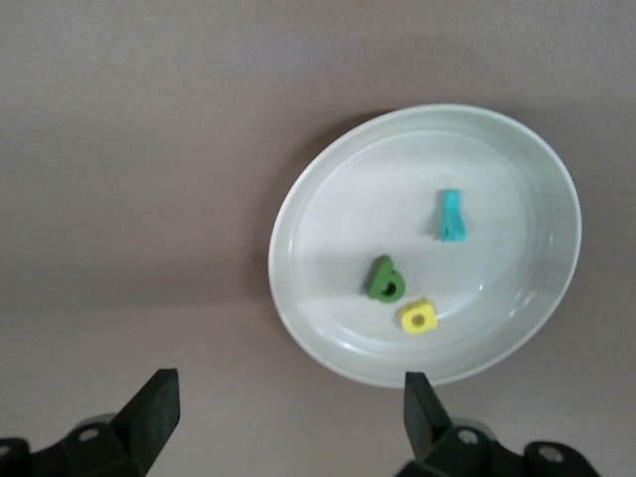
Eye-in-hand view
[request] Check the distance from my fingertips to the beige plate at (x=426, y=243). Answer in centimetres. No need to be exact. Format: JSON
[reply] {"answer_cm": 14}
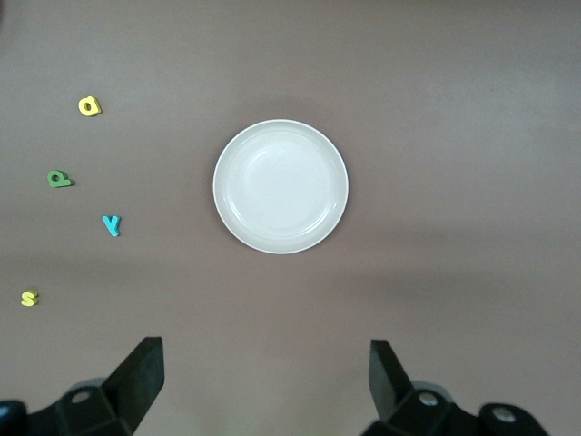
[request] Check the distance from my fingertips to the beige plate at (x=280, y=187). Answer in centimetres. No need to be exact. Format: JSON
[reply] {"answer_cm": 39}
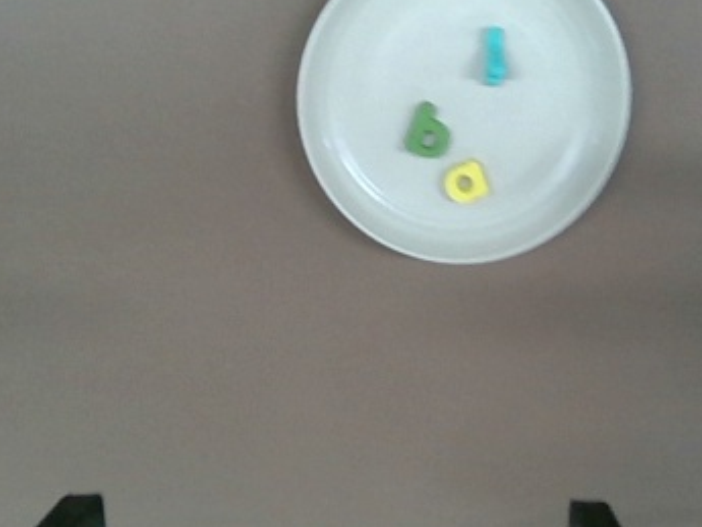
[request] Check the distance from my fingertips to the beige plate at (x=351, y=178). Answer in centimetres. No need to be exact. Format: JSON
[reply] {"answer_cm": 34}
